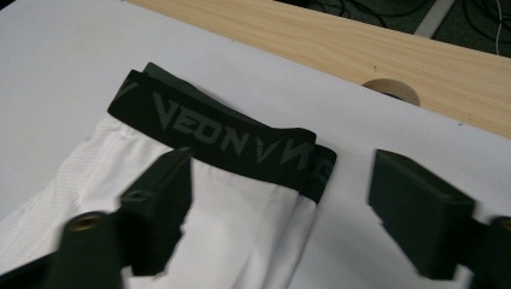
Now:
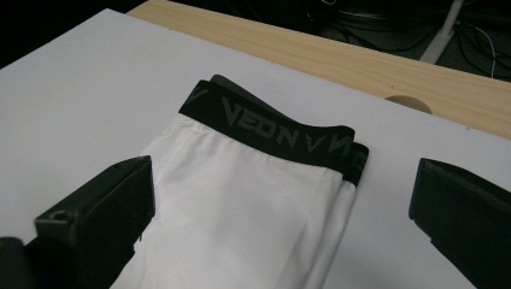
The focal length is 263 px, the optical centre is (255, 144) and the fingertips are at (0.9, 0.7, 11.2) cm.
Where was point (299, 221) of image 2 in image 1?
[242, 253]
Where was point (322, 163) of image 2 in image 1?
[272, 178]
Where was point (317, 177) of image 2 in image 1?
[265, 197]
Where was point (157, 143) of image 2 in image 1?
[79, 152]
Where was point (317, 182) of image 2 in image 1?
[265, 203]
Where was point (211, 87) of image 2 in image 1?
[142, 79]
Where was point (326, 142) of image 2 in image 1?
[279, 150]
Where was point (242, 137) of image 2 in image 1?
[179, 144]
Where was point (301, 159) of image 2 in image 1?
[248, 172]
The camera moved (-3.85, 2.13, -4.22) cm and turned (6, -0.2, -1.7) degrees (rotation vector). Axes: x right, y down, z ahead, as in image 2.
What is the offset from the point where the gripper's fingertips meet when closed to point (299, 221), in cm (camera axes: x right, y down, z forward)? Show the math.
In image 1: (242, 253)
Lens distortion: small
Without the rotation = (242, 253) rotated by (-6, 0.2, 1.7) degrees = (238, 286)
Shift in y = 286 − 221 = 65 px
Pixels from centre = 286 − 144 = 142 px
Depth = (focal length × move down − pixels from centre × move ahead) / shift = (263 × 2.13 − 142 × (-4.22)) / 65 = (560.19 − (-599.24)) / 65 = 1159.43 / 65 = 17.8 cm
Right of the camera = (x − centre x) × depth / focal length = (299 − 255) × 17.8 / 263 = 3.0 cm
Down from the camera = (y − centre y) × depth / focal length = (221 − 144) × 17.8 / 263 = 5.2 cm
Offset = (right, down, depth) − fingertips = (3.0, 5.2, 17.8) − (0.9, 0.7, 11.2) = (2.1, 4.5, 6.6) cm
Would closing now pinch that exact spot? no
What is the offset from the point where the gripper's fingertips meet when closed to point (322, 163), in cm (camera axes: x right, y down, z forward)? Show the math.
In image 1: (272, 178)
Lens distortion: small
Without the rotation = (272, 178) rotated by (-6, 0.2, 1.7) degrees = (272, 207)
Shift in x = 272 − 322 = -50 px
Pixels from centre = 272 − 255 = 17 px
Depth = (focal length × move right − pixels from centre × move ahead) / shift = (263 × (-3.85) − 17 × (-4.22)) / (-50) = (-1012.55 − (-71.74)) / (-50) = -940.81 / (-50) = 18.8 cm
Right of the camera = (x − centre x) × depth / focal length = (322 − 255) × 18.8 / 263 = 4.8 cm
Down from the camera = (y − centre y) × depth / focal length = (163 − 144) × 18.8 / 263 = 1.4 cm
Offset = (right, down, depth) − fingertips = (4.8, 1.4, 18.8) − (0.9, 0.7, 11.2) = (3.9, 0.7, 7.6) cm
Would closing now pinch that exact spot? no
